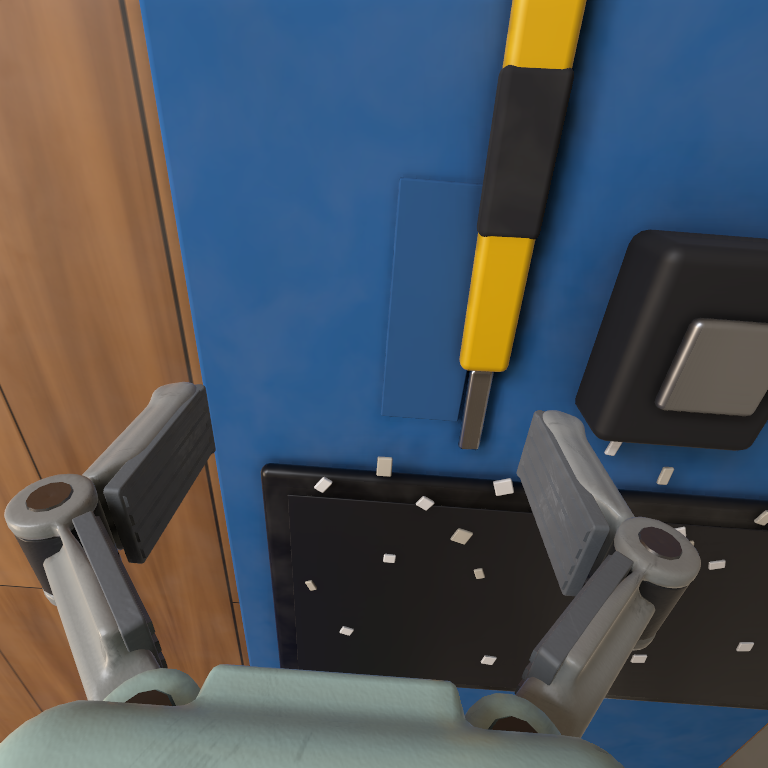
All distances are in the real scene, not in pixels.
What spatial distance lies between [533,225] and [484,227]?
2.3 centimetres

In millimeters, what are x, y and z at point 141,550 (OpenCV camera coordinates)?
(-56, 39, 102)

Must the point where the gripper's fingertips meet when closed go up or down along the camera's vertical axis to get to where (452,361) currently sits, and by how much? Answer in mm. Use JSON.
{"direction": "up", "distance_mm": 27}

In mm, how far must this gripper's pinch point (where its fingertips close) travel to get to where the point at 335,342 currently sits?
132

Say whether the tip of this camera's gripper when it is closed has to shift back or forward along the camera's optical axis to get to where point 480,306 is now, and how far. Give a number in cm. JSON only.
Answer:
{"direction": "forward", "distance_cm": 9.6}

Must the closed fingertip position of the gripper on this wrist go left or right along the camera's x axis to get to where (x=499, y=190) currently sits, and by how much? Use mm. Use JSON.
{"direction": "right", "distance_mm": 58}

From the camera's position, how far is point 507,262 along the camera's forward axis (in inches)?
8.64

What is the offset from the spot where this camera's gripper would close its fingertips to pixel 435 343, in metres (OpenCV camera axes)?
(0.035, -0.037, 0.119)

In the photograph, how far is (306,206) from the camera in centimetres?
22.1

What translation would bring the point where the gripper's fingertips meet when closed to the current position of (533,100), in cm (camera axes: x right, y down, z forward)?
(6.7, -13.2, 4.8)

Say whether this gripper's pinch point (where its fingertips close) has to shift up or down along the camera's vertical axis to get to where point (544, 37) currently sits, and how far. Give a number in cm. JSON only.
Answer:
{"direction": "up", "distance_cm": 15.1}

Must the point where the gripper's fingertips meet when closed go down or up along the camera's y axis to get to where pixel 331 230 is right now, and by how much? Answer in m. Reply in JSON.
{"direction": "up", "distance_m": 0.093}

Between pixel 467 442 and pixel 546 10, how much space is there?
0.703 ft

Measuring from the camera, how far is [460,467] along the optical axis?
12.02 inches

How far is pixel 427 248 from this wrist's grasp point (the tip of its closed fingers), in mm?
127

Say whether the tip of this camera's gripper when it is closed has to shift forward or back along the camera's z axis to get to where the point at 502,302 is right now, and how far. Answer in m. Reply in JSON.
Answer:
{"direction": "forward", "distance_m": 0.094}

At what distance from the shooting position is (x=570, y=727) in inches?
2.62

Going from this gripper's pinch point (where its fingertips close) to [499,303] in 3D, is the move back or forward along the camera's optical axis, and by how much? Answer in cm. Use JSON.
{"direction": "forward", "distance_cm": 9.5}

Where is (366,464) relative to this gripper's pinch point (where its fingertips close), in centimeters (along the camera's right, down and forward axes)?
(-0.7, 4.3, 17.1)
